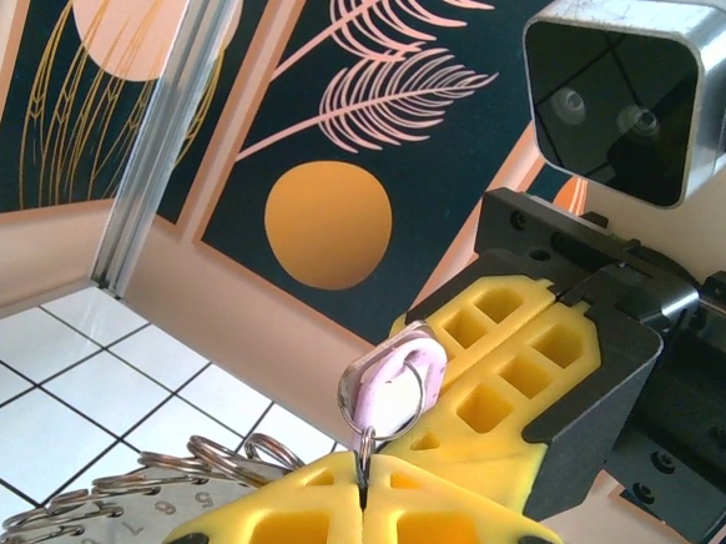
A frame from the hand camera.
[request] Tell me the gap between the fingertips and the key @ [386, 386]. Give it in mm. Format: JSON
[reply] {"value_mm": 19}
